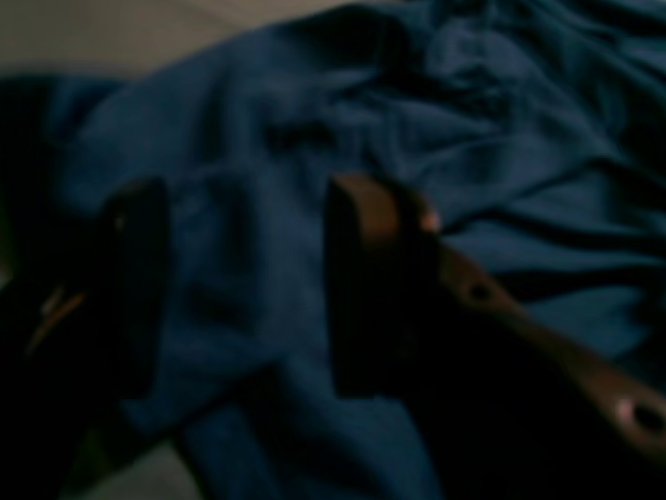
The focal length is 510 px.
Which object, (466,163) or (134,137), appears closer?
(134,137)

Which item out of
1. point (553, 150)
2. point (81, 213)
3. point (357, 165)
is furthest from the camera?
point (553, 150)

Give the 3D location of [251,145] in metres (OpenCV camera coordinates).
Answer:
(-0.034, -0.043, 0.207)

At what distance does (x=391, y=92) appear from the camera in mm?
265

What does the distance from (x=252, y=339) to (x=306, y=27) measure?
5.91 inches

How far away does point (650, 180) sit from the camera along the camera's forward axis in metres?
0.363

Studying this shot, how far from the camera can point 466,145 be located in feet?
0.924

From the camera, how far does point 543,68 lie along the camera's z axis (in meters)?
0.347

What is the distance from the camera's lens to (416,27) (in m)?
0.281

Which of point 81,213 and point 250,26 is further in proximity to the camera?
point 250,26

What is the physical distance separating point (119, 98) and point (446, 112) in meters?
0.168

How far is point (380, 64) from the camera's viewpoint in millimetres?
263

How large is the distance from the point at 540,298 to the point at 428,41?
0.147m

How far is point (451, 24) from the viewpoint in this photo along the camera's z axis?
30.3 centimetres

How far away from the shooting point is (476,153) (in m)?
0.281

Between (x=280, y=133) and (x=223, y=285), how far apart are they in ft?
0.243

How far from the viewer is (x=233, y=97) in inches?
8.18

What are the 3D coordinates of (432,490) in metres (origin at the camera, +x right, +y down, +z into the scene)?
(0.035, 0.088, 0.191)

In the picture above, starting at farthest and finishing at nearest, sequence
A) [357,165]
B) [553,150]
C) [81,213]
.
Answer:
[553,150] > [357,165] > [81,213]

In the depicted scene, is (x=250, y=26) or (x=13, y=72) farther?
(x=250, y=26)

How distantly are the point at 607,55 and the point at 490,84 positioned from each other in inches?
5.02

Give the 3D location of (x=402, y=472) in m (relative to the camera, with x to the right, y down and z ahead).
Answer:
(0.024, 0.081, 0.189)

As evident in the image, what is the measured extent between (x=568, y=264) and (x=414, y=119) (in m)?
0.112
